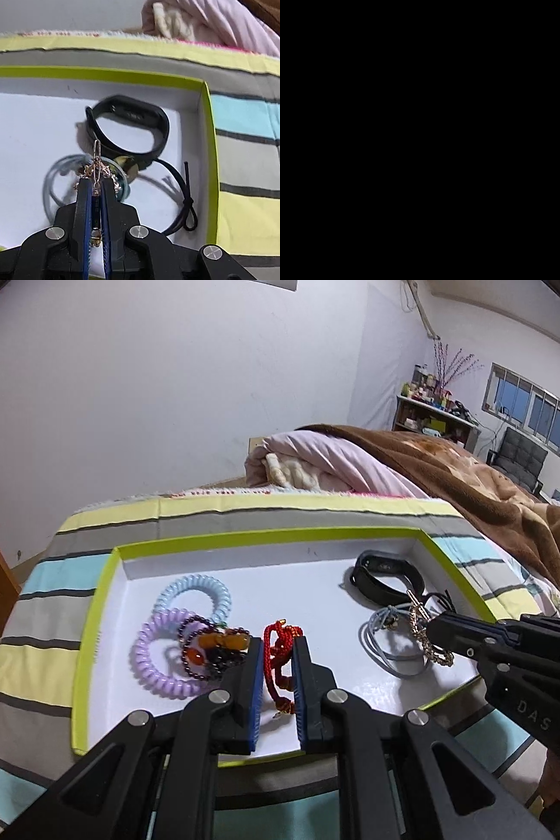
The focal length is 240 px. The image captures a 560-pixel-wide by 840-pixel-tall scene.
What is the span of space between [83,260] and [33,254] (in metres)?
0.016

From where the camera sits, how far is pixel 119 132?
0.186 m

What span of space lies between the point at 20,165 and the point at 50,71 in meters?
0.090

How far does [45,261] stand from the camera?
2.44 inches

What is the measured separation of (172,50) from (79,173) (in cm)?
19.0

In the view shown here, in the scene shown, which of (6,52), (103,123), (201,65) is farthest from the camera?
(6,52)

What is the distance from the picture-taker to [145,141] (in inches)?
7.17

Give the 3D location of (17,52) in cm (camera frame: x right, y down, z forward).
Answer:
(-16.3, -12.1, 27.6)

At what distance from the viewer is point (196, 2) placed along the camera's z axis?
447 mm

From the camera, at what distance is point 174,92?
0.193 metres

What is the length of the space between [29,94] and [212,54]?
0.714 feet

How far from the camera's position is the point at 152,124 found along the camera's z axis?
18.4 centimetres

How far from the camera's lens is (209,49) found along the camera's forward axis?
0.277m

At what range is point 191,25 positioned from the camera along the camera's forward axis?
47.1cm

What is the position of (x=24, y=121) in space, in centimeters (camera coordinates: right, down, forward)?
(-10.1, -1.6, 19.1)

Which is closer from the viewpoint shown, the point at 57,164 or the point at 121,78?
the point at 57,164

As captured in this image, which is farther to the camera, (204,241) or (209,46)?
(209,46)

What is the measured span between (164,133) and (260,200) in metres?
0.088

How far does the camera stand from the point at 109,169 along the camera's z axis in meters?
0.139

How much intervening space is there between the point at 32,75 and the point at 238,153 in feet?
0.639

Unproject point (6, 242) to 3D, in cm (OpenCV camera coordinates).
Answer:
(-8.1, 6.8, 12.4)

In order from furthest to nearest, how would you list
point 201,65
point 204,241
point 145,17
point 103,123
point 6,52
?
point 145,17, point 6,52, point 201,65, point 103,123, point 204,241

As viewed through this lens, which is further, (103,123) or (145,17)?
(145,17)
